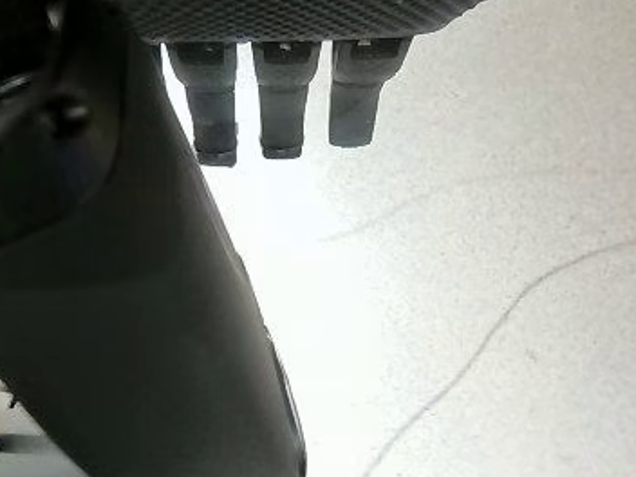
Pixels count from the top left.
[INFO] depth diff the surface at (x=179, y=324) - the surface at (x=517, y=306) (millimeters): -572
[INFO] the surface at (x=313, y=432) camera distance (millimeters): 587
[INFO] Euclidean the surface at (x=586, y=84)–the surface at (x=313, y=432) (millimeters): 485
